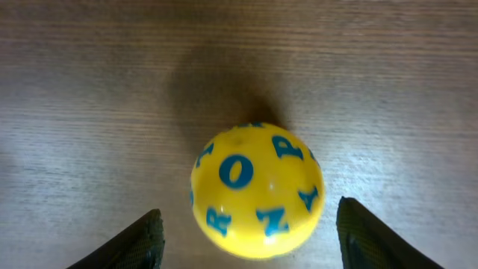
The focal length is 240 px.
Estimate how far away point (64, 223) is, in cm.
18.3
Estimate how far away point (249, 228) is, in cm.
9.0
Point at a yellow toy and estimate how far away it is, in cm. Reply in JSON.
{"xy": [258, 193], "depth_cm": 9.0}
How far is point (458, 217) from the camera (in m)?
0.17
